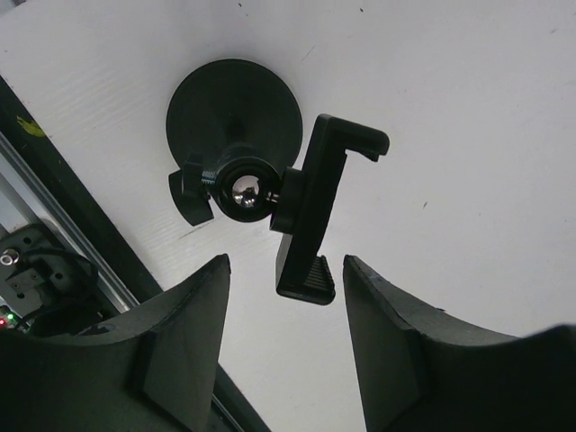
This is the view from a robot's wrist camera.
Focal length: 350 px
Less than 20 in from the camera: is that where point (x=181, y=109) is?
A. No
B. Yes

B.

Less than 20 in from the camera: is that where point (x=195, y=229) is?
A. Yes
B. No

A.

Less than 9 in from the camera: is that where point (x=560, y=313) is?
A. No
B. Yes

A.

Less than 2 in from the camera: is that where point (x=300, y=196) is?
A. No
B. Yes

A.

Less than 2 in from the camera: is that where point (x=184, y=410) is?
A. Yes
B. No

B.

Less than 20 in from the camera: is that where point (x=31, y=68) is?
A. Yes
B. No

A.

